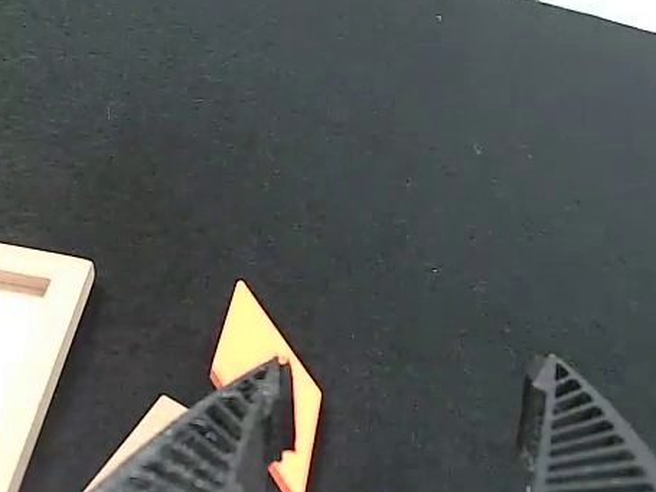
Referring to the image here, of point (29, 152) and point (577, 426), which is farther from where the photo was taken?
point (29, 152)

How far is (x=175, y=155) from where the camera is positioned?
9.71 inches

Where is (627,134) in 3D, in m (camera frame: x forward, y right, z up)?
(0.310, 0.142, 0.053)

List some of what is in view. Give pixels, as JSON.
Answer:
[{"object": "tan triangle", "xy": [146, 440]}]

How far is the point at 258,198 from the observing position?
24.2cm

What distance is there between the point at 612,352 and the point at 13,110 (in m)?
0.234

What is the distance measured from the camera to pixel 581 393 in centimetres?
11.7

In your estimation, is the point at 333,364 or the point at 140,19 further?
the point at 140,19

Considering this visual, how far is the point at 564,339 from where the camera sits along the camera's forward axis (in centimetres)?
23.1

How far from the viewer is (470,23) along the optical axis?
1.120 feet

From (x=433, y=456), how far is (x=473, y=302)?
0.061 meters

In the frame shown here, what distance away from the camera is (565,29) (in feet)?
1.172

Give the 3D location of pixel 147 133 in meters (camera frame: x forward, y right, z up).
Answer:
(0.251, -0.068, 0.043)

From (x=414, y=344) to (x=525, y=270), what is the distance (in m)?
0.060

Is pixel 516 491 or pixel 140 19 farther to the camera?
pixel 140 19

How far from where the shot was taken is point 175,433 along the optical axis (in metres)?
0.103

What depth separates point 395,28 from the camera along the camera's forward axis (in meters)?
0.326

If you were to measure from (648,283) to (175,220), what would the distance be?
7.17 inches
